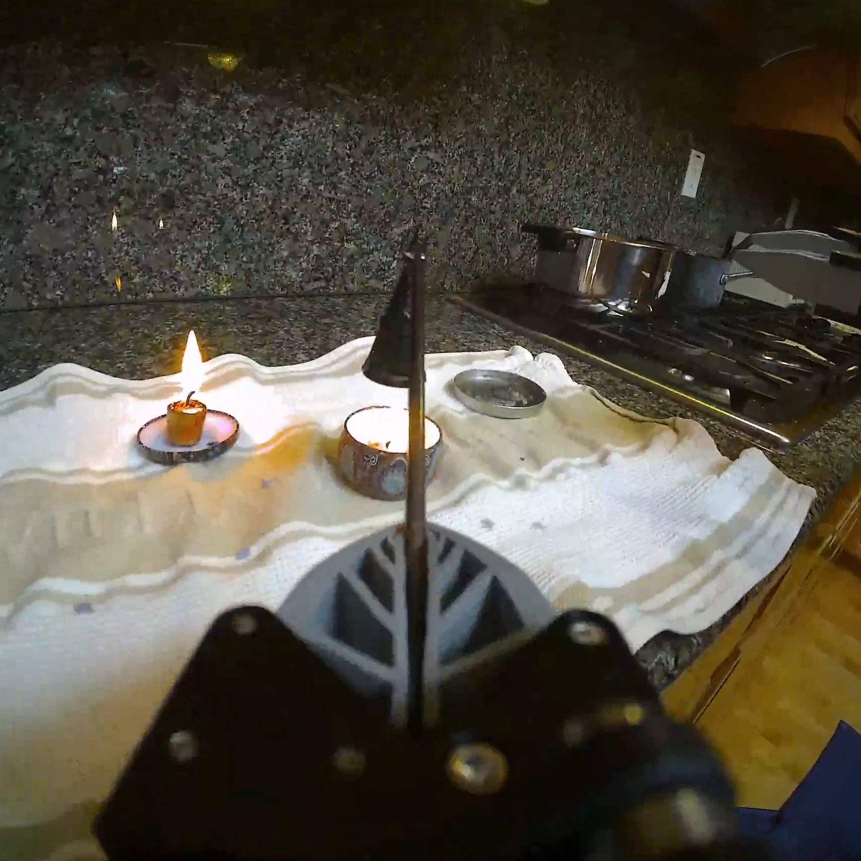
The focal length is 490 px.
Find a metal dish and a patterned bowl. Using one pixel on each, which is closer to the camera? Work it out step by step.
Metal dish: pixel (492, 393), depth ≈ 43.1 cm
Patterned bowl: pixel (380, 483), depth ≈ 26.7 cm
Depths: 26.7 < 43.1
Answer: patterned bowl
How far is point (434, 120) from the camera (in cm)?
69.9
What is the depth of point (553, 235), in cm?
62.5
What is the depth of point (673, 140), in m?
1.027
